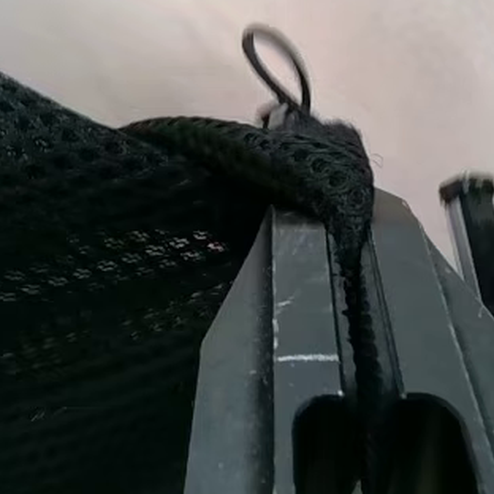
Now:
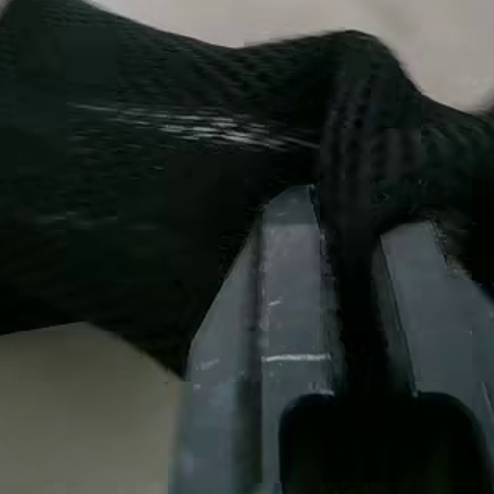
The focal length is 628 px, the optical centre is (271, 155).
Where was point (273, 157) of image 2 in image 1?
moved
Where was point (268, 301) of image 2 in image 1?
on the gripper
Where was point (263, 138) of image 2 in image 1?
moved
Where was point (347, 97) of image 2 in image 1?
on the gripper
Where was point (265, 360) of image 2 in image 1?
on the gripper
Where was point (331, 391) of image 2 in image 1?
on the gripper
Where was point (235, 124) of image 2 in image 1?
moved
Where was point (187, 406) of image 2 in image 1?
on the gripper
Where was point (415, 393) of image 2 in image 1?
on the gripper
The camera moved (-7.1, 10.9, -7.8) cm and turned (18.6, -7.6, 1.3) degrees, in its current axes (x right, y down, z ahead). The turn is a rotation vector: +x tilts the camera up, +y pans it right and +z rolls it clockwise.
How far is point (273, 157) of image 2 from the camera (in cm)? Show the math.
In image 1: it moved, so can't triangulate
Depth by eye ≈ 11.1 cm
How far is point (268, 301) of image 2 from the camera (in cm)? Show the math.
In image 1: it moves with the camera, so can't triangulate
Depth by eye ≈ 6.8 cm
